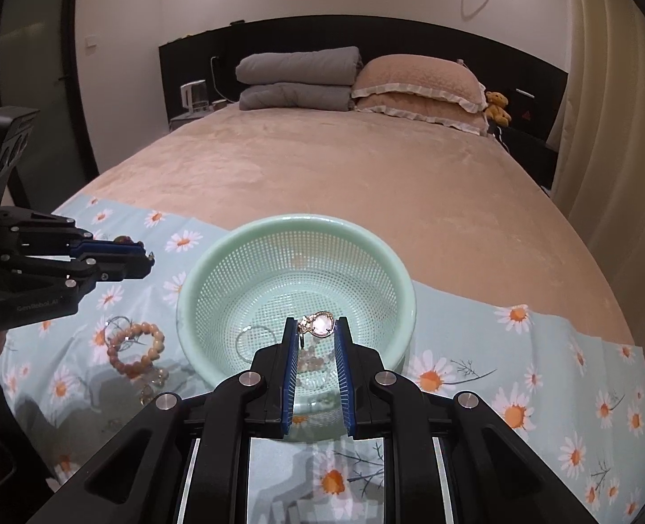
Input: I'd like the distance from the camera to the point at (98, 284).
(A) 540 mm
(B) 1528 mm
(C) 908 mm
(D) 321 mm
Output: D
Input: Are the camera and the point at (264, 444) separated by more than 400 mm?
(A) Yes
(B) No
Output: B
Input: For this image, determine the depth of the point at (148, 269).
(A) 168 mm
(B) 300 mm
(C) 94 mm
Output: A
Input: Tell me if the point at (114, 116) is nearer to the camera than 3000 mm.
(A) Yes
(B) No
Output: A
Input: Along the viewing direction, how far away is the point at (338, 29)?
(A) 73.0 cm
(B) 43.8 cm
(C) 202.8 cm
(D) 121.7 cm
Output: D
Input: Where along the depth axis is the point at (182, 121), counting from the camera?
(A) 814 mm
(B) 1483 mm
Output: B
